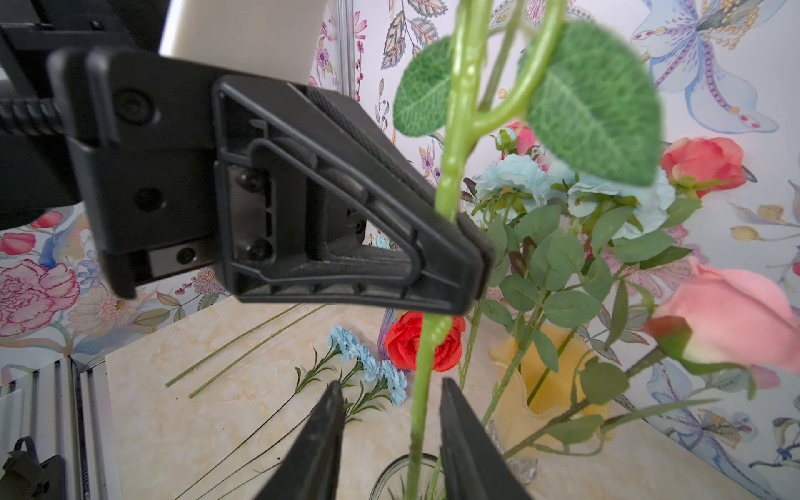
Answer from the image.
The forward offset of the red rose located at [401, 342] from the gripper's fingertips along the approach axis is 15 cm.
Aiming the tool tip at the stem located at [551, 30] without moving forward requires 3 cm to the right and 10 cm up.
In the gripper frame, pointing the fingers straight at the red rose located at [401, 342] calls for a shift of 1 cm to the right and 13 cm down.
